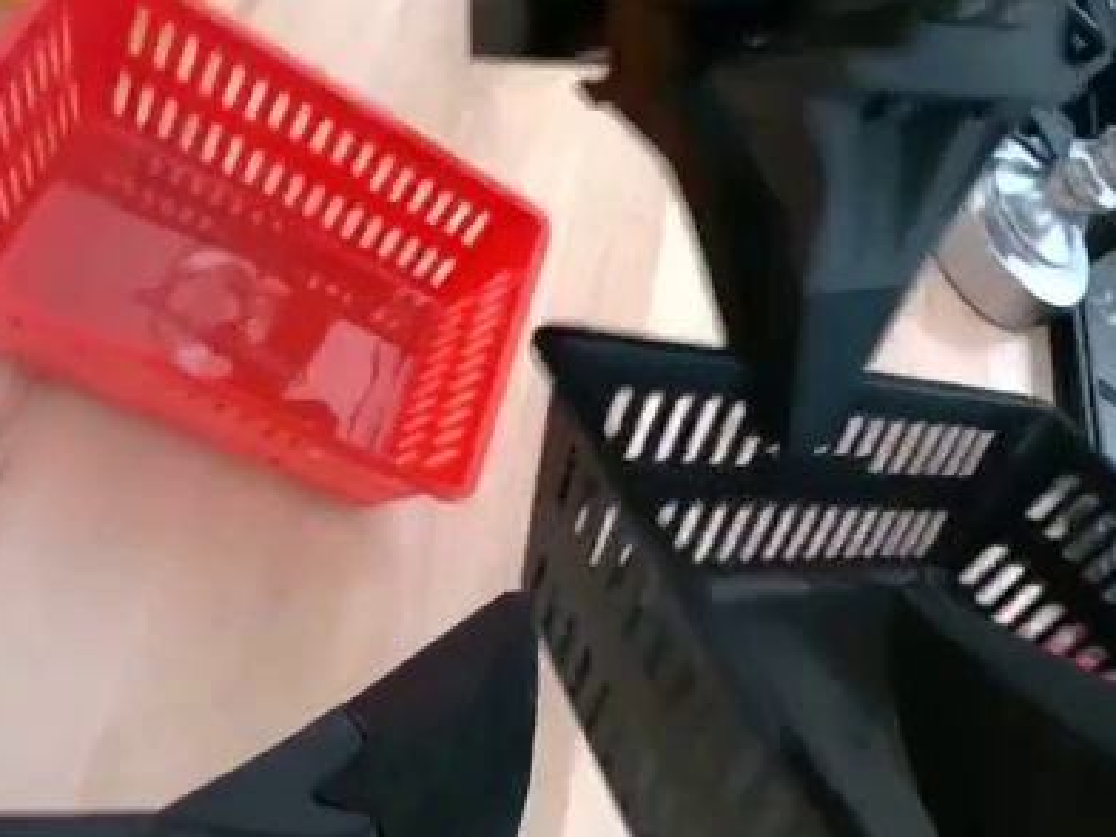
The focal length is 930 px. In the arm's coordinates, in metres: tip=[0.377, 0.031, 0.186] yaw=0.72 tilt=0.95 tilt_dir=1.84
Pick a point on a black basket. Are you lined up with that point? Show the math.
Black basket: pixel (957, 488)
Where the gripper would land if lowered vertically: (675, 647)
Offset right in the picture: about 0.117 m
Offset up in the picture: about 0.069 m
Picture right, in the arm's axes = (cos(yaw), sin(yaw)) = (cos(0.72), sin(0.72)) = (0.752, 0.659)
Picture up, in the arm's axes = (-sin(yaw), cos(yaw)) = (-0.659, 0.752)
Move = offset right * picture right + offset up * picture up = 0.117 * (0.752, 0.659) + 0.069 * (-0.659, 0.752) = (0.043, 0.129) m
Goal = tip + move = (0.377, 0.031) + (0.043, 0.129) = (0.420, 0.160) m
Distance to move = sqrt(0.043^2 + 0.129^2) = 0.136 m
Lined up (within 0.02 m)? 0.136 >= 0.02, so no
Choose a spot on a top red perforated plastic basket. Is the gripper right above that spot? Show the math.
Top red perforated plastic basket: pixel (160, 217)
Where the gripper would land if lowered vertically: (675, 647)
Offset right in the picture: about -0.073 m
Offset up in the picture: about 0.170 m
Picture right, in the arm's axes = (cos(yaw), sin(yaw)) = (cos(0.72), sin(0.72)) = (0.752, 0.659)
Picture up, in the arm's axes = (-sin(yaw), cos(yaw)) = (-0.659, 0.752)
Move = offset right * picture right + offset up * picture up = -0.073 * (0.752, 0.659) + 0.170 * (-0.659, 0.752) = (-0.167, 0.080) m
Goal = tip + move = (0.377, 0.031) + (-0.167, 0.080) = (0.210, 0.111) m
Distance to move = sqrt((-0.167)^2 + 0.080^2) = 0.185 m
Lined up (within 0.02 m)? 0.185 >= 0.02, so no
